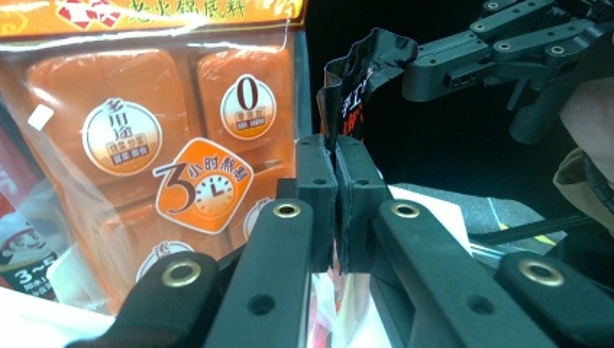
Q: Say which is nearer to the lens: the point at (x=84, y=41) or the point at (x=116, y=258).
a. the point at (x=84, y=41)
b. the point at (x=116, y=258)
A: a
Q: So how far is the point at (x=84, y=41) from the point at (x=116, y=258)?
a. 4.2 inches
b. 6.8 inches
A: a
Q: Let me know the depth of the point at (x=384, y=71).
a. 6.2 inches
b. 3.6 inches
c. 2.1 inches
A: a
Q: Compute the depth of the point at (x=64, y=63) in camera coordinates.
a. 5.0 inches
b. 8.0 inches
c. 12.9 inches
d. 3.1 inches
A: a
